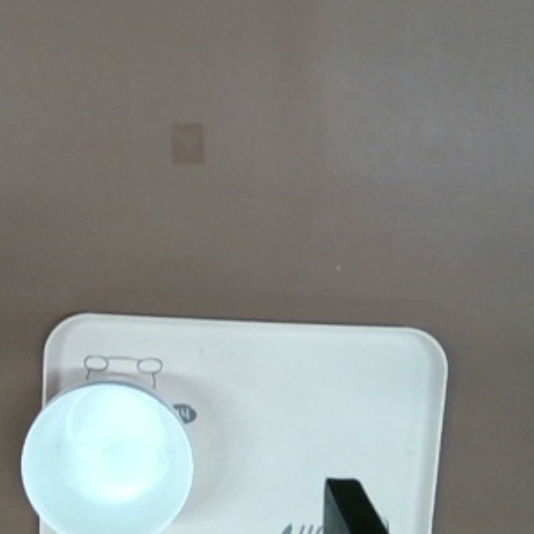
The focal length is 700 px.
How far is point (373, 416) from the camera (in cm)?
53.5
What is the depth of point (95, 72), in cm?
50.5
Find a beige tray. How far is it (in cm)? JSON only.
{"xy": [339, 405], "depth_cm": 53.4}
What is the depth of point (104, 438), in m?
0.52
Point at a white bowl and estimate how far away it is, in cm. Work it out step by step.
Location: (106, 466)
Opposite edges: (22, 465), (192, 465)
Size in pixels = 192 − 22 = 170 px
True size ≈ 11.7 cm
Depth = focal length × true size / size in pixels = 700 × 11.7 / 170 = 48.2 cm
